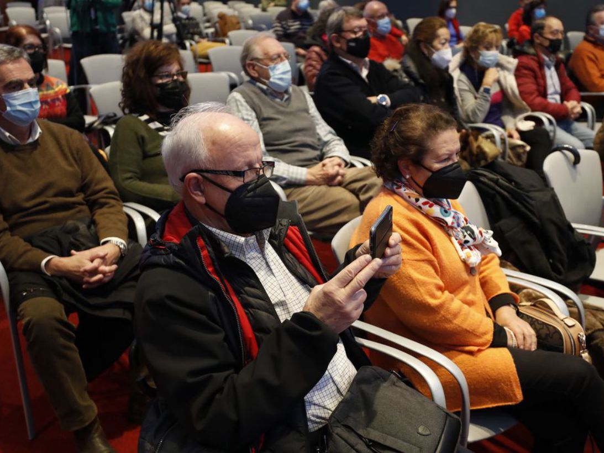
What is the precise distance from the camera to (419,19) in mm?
10071

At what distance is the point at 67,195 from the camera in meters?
2.49

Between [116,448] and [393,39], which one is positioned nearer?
[116,448]

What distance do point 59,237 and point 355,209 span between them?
4.14 feet

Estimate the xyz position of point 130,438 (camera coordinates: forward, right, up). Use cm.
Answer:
(233, -61, -76)

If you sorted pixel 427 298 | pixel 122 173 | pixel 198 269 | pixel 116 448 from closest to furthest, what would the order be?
pixel 198 269
pixel 427 298
pixel 116 448
pixel 122 173

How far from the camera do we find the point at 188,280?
1349 mm

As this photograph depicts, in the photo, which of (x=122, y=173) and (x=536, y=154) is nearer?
(x=122, y=173)

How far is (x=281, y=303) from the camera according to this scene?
149 cm

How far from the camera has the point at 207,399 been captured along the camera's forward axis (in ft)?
4.15

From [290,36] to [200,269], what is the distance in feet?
20.6

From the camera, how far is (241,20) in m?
9.90

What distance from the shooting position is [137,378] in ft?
7.66

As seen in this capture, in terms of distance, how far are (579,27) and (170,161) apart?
938cm

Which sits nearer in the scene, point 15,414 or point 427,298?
point 427,298

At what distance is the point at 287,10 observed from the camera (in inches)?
298

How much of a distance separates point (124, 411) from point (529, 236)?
1684 mm

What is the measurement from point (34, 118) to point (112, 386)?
1.11 m

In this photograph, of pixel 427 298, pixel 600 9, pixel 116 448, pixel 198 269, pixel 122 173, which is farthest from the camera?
pixel 600 9

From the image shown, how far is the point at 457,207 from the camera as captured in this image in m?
2.10

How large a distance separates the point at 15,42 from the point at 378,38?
2.79m

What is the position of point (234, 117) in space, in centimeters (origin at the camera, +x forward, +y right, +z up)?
(154, -16, 26)

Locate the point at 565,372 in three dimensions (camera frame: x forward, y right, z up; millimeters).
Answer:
(1709, 718, -399)
